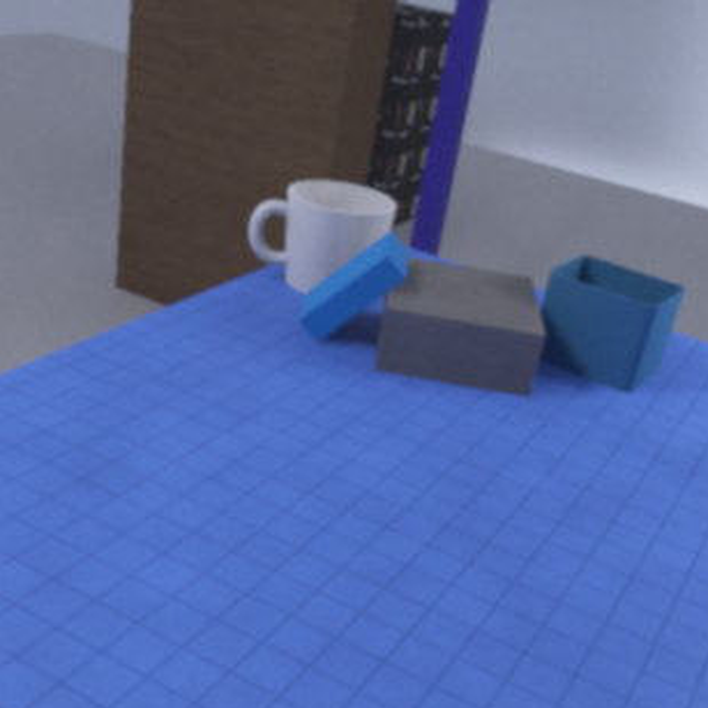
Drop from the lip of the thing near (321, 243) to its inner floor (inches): 2.7
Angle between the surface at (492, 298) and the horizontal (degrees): 0
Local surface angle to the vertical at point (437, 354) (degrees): 0
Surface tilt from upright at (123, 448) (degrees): 90
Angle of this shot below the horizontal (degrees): 23
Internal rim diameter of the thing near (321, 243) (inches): 3.0
